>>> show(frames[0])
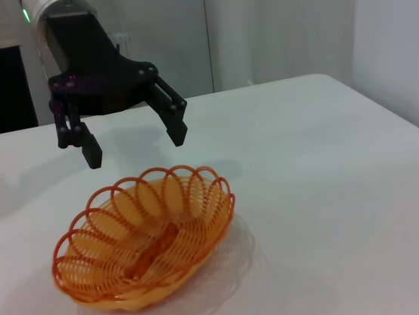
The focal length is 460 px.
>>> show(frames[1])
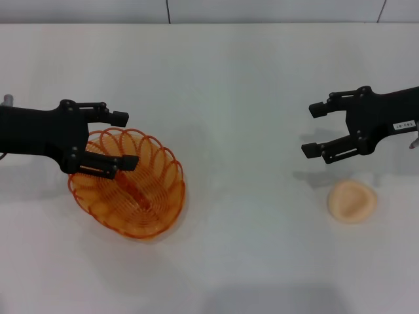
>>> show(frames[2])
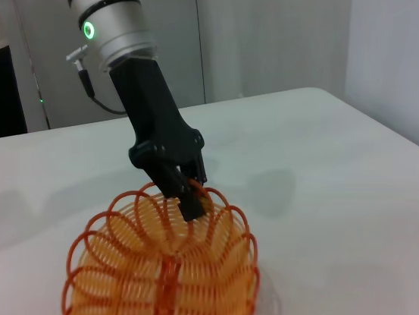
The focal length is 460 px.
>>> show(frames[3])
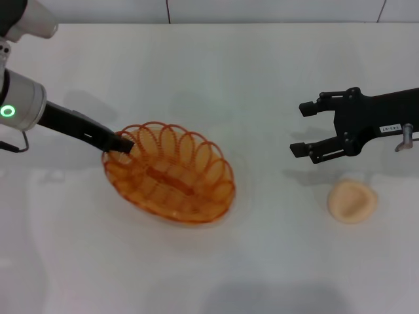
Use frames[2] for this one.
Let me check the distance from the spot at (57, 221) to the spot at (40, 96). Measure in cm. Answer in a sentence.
The actual distance between the spot at (57, 221) and the spot at (40, 96) is close to 153.4 centimeters.

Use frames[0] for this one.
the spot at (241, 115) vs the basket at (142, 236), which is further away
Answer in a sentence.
Of the spot at (241, 115) and the basket at (142, 236), the more remote from the camera is the spot at (241, 115).

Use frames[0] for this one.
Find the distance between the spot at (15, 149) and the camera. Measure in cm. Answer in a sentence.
The estimated depth of the spot at (15, 149) from the camera is 67.9 centimeters.

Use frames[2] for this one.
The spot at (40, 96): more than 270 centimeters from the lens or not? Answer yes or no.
no

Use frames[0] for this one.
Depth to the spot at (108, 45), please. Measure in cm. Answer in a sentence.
The range from the camera to the spot at (108, 45) is 40.4 centimeters.

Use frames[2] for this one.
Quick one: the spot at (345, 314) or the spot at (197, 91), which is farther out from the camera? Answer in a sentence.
Comparing how far the spot at (197, 91) and the spot at (345, 314) are from the camera, the farther is the spot at (197, 91).

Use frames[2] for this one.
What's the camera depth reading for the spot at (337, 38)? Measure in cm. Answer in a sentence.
The depth of the spot at (337, 38) is 102.8 centimeters.

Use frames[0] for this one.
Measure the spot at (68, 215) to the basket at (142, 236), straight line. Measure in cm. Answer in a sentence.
The distance of the spot at (68, 215) from the basket at (142, 236) is about 10.7 centimeters.

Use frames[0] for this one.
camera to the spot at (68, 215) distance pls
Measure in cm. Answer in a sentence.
In camera coordinates, the spot at (68, 215) has a depth of 52.3 centimeters.

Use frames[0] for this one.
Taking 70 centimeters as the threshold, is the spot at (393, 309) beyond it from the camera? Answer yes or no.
no

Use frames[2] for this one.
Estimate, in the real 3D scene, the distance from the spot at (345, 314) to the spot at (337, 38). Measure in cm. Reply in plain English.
Straight-line distance, the spot at (345, 314) to the spot at (337, 38): 77.9 centimeters.

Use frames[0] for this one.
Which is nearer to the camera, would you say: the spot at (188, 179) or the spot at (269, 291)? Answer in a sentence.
Depth-wise, of the spot at (188, 179) and the spot at (269, 291), the nearer is the spot at (269, 291).

